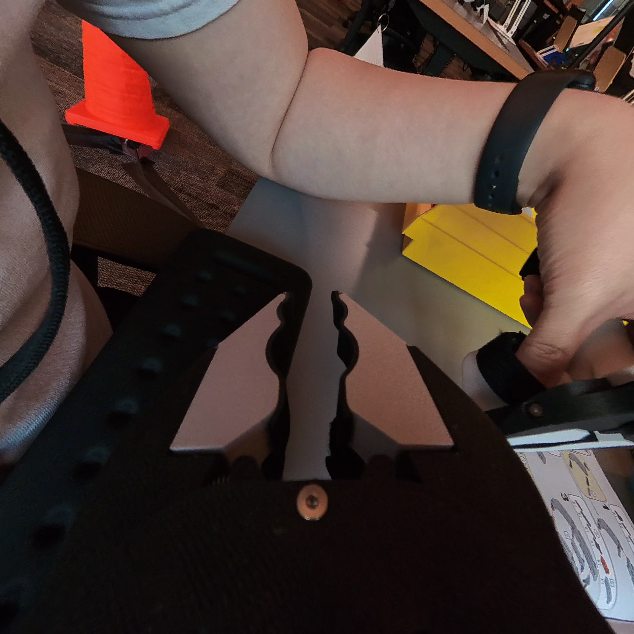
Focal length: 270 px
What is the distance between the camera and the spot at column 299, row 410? That's 178 millimetres.
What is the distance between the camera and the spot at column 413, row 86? That's 159 millimetres.
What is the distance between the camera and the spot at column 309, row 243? That's 254 millimetres.
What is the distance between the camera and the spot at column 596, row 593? That's 185 millimetres.
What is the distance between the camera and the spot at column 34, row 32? That's 1157 millimetres.
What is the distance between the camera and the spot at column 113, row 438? That's 119 millimetres.
